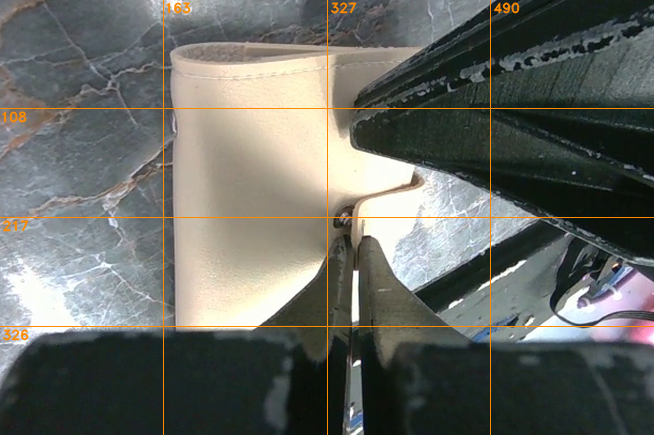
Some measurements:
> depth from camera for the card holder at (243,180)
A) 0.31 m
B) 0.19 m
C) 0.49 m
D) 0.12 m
D
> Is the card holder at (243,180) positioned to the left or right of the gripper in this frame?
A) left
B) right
A
